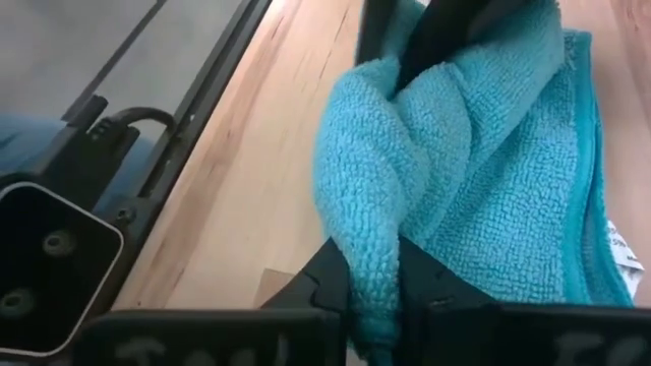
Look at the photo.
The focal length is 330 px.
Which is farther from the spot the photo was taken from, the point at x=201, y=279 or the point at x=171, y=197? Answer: The point at x=171, y=197 is farther.
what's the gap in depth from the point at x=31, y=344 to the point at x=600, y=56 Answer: 0.049 metres more distance.
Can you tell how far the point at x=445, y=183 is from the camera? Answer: That's 0.113 metres.
